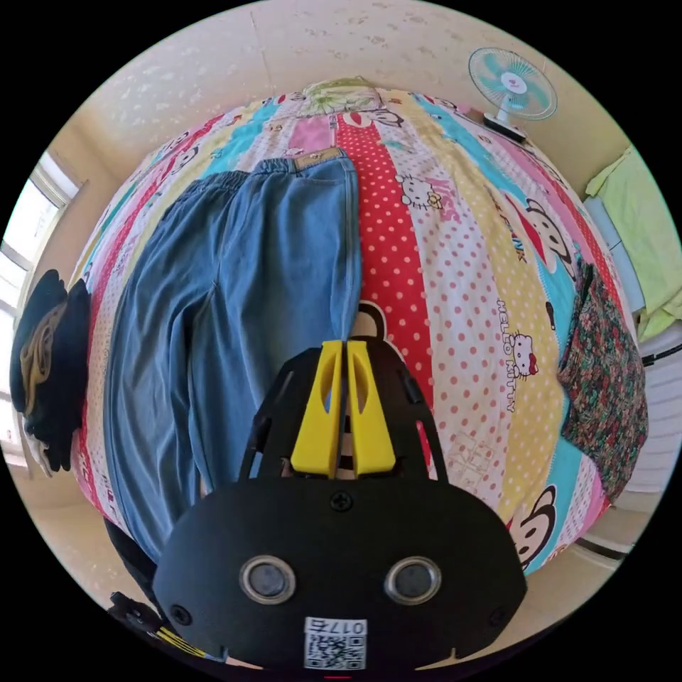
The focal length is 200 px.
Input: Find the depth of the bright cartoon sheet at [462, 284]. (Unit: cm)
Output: 19.4 cm
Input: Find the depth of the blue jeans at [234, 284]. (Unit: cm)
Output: 19.6 cm
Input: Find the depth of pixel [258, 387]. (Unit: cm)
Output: 17.4 cm
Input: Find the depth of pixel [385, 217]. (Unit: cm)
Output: 21.7 cm
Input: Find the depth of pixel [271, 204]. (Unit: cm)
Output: 21.3 cm
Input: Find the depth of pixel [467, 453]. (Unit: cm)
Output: 16.5 cm
